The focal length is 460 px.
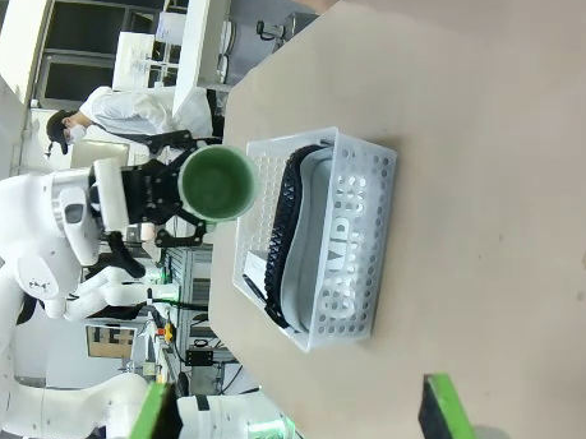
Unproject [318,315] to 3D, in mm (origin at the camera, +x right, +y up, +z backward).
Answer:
(25, -91, -431)

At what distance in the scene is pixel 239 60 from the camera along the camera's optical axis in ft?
12.025

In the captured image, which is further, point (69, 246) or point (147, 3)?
point (147, 3)

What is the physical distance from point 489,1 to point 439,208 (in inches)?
7.18

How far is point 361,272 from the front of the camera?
45.1 centimetres

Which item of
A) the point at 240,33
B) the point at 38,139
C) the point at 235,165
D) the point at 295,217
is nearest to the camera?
the point at 295,217

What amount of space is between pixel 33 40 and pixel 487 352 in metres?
5.725

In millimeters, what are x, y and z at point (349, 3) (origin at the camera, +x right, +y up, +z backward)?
(75, 284, -559)

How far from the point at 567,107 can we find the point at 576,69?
0.027 m

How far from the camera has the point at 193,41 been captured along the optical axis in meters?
1.988

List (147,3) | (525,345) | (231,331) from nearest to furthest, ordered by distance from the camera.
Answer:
(525,345), (231,331), (147,3)

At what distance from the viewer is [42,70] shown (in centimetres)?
472.8

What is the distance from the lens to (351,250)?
44.2 centimetres

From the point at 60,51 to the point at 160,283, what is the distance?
4027 millimetres

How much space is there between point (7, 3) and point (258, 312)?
579.9 centimetres

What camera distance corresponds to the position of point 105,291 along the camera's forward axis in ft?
6.646

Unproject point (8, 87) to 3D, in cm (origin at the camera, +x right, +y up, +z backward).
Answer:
(-294.7, 143.1, -406.9)

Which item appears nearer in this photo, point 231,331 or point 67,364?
point 231,331

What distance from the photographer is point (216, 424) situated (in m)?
0.906

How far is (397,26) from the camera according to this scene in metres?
0.456

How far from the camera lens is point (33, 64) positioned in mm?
4612

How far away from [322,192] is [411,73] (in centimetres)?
14.9

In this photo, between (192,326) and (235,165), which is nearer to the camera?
(235,165)
